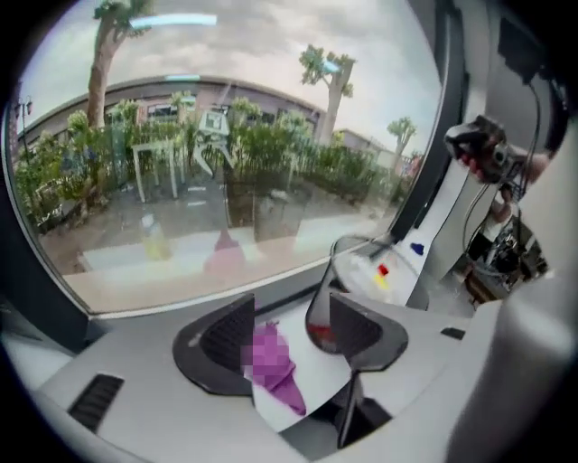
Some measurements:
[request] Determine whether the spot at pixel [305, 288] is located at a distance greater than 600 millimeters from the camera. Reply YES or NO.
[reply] NO.
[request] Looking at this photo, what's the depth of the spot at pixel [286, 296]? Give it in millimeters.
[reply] 348 millimeters.
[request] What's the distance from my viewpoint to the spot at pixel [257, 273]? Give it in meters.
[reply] 0.383 meters.
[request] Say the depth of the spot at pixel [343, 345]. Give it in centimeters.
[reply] 7.3 centimeters.
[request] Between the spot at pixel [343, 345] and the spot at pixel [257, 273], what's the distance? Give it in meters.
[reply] 0.342 meters.
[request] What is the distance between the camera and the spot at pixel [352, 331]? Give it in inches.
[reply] 2.5 inches.
